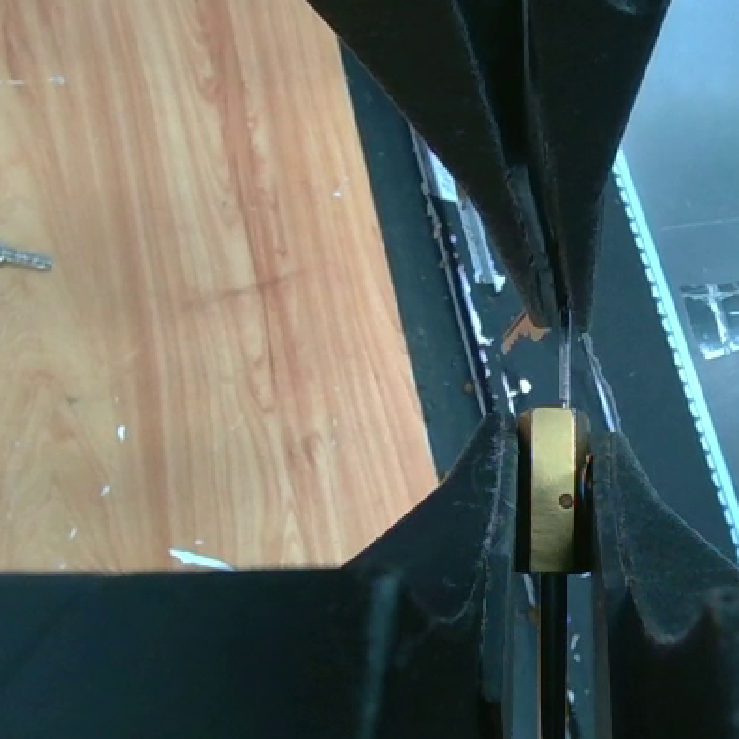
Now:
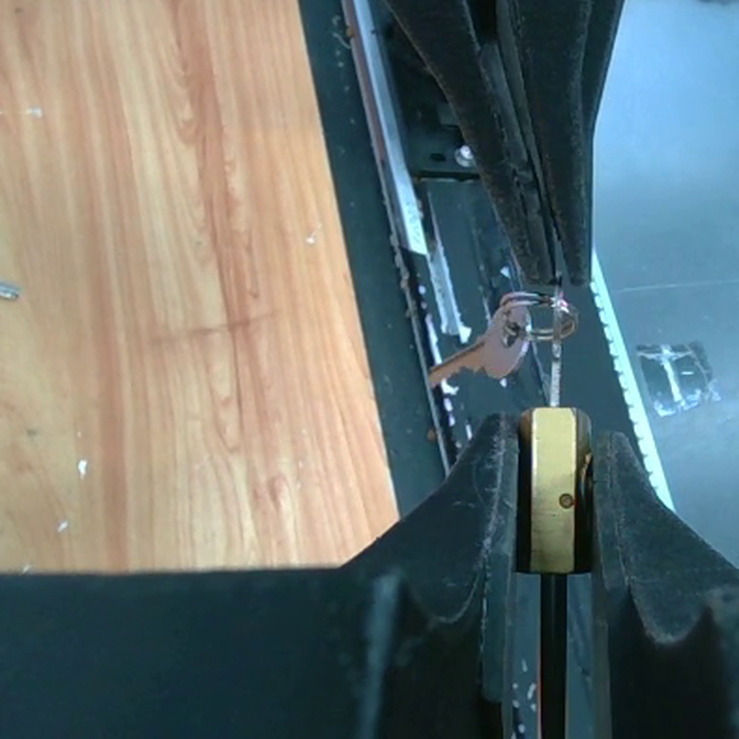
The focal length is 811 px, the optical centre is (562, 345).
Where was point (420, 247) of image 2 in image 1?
[450, 195]
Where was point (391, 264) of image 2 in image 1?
[423, 213]
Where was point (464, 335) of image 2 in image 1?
[498, 284]
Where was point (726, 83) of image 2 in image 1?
out of view
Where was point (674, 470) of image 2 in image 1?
[721, 415]
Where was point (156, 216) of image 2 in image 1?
[181, 178]
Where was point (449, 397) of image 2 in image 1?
[485, 348]
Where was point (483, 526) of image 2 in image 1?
on the gripper
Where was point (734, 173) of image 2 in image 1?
out of view
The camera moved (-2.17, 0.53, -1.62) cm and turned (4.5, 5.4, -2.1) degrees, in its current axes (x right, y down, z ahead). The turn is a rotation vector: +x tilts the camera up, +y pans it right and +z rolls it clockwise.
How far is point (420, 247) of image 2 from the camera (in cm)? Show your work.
Match in image 1: (450, 195)
Lens distortion: small
Without the rotation = (450, 195) rotated by (-4.5, -5.4, 2.1) degrees = (377, 253)
Parallax in x = 377 - 420 = -43 px
Pixels from centre = 377 - 562 = -185 px
Depth = (focal length * move right - pixels from centre * move ahead) / parallax = (811 * (-2.17) - (-185) * (-1.62)) / (-43) = (-1759.87 - 299.7) / (-43) = -2059.57 / (-43) = 47.9 cm
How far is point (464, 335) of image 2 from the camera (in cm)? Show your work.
Match in image 1: (498, 284)
Lens distortion: small
Without the rotation = (498, 284) rotated by (-4.5, -5.4, 2.1) degrees = (422, 344)
Parallax in x = 422 - 464 = -42 px
Pixels from centre = 422 - 562 = -140 px
Depth = (focal length * move right - pixels from centre * move ahead) / parallax = (811 * (-2.17) - (-140) * (-1.62)) / (-42) = (-1759.87 - 226.8) / (-42) = -1986.67 / (-42) = 47.3 cm
